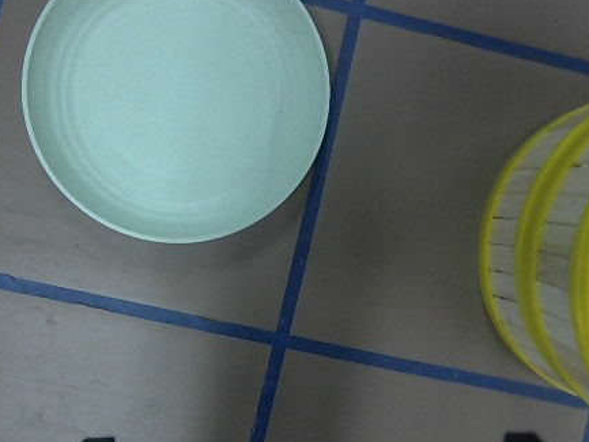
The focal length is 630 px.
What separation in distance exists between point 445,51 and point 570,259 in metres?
0.180

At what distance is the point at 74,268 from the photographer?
0.433 meters

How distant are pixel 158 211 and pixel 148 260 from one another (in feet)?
0.123

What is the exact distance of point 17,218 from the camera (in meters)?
0.426

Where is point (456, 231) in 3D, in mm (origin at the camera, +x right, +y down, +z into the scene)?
(117, 8, 465)

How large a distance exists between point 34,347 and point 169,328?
9.5 centimetres

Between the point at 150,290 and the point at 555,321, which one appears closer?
the point at 555,321

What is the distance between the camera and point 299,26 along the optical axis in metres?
0.426

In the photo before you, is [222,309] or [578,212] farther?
[222,309]

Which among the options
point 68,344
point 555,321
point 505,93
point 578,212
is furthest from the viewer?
point 505,93

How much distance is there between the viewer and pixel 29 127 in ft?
1.314

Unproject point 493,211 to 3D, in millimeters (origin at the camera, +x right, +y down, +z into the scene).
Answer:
(139, -7, 451)

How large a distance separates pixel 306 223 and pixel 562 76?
0.704ft

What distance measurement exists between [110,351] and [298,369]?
0.442 ft

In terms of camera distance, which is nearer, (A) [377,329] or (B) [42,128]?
(B) [42,128]

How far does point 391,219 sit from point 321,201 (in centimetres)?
5.2

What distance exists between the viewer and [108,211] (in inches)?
16.32

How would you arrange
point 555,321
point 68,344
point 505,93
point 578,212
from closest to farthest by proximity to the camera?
point 578,212 → point 555,321 → point 68,344 → point 505,93

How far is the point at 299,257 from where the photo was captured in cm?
45.2

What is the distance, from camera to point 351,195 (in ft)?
1.491

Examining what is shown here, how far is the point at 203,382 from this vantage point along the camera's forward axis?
449 mm

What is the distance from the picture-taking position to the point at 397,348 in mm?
465

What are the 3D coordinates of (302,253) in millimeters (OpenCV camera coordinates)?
(6, 23, 453)
